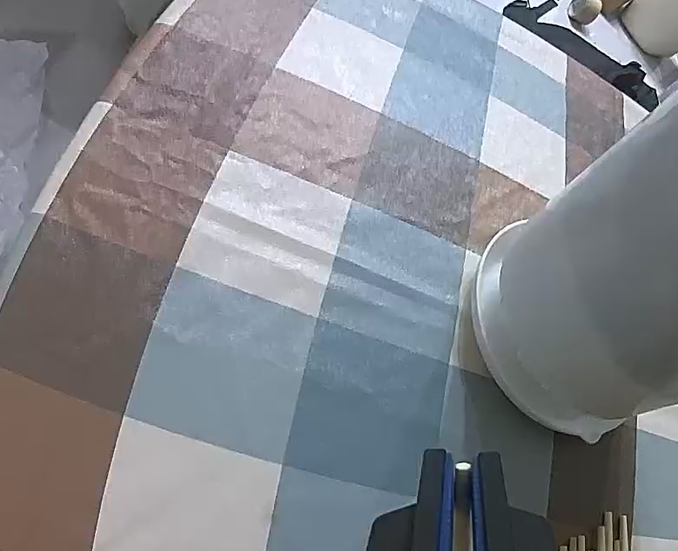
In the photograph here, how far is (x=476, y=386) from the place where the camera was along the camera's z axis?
0.783 feet

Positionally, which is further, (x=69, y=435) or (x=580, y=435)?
(x=580, y=435)

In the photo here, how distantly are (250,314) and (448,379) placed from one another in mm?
93

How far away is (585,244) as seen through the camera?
17.6 cm

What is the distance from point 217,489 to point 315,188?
0.141 m

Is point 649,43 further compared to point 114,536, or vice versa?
point 649,43

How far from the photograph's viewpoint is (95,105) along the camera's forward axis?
230 mm

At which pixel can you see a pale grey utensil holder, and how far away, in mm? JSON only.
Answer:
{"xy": [599, 267], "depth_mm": 169}

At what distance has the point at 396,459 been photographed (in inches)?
8.35

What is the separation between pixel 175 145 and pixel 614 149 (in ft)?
0.614

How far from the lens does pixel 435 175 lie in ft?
0.928

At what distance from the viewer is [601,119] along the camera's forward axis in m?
0.372

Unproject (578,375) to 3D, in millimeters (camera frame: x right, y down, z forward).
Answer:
(93, 39, 192)

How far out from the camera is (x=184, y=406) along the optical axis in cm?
19.3

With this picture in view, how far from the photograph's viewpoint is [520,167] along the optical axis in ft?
1.019

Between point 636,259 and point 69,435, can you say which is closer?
point 636,259

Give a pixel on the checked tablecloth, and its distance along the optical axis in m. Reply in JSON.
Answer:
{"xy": [155, 441], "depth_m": 0.184}

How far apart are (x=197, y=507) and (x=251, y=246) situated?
0.355 ft

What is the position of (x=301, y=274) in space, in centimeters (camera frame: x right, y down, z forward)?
(-1.6, -0.1, 23.2)
